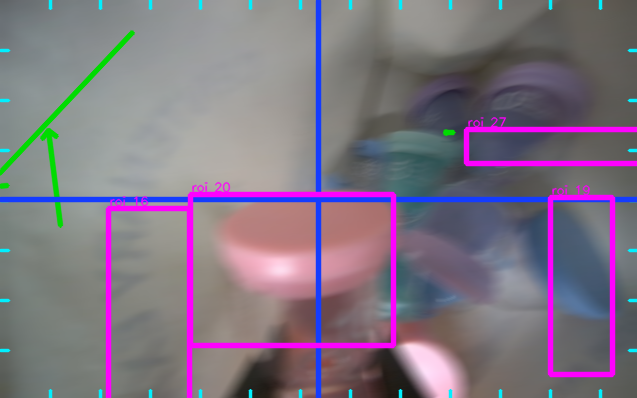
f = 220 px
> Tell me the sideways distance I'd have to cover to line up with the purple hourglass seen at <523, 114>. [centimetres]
right 9.7 centimetres
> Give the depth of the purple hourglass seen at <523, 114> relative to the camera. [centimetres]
approximately 10.7 centimetres
